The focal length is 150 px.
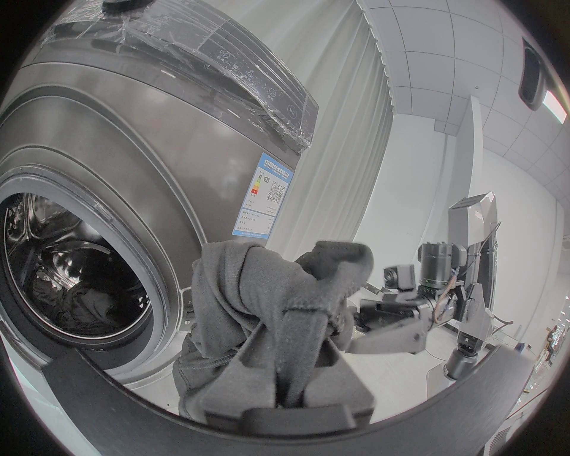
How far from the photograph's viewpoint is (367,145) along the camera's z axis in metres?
1.36

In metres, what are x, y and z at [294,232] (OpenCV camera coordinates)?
(0.067, 0.027, 1.021)

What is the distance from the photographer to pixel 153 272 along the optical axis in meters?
0.14

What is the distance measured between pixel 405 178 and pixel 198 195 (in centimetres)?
251.6

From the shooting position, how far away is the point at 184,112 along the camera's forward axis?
100mm

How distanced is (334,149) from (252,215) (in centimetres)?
104.3

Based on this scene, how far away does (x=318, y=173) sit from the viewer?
966 mm

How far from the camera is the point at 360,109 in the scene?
3.396ft

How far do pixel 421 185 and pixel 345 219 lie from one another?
51.76 inches

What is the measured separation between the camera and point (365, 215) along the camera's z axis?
6.923 feet

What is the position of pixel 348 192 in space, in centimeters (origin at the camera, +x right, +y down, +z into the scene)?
(64.1, -35.4, 144.3)

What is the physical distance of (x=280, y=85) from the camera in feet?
0.48

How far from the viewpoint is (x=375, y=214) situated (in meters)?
2.02

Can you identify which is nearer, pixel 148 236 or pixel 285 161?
pixel 148 236

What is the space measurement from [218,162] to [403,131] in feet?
9.26

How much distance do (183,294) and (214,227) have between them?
0.351 ft

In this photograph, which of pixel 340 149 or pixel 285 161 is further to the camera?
pixel 340 149

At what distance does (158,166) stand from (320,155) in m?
0.96

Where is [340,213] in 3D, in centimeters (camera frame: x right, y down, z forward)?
(56.2, -14.3, 148.5)

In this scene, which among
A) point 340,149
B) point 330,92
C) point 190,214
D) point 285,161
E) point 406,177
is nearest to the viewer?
point 190,214

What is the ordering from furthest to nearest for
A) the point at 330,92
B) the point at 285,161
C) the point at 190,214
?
the point at 330,92 → the point at 285,161 → the point at 190,214

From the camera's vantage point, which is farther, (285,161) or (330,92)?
(330,92)

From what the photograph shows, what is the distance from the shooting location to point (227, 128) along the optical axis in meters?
0.13
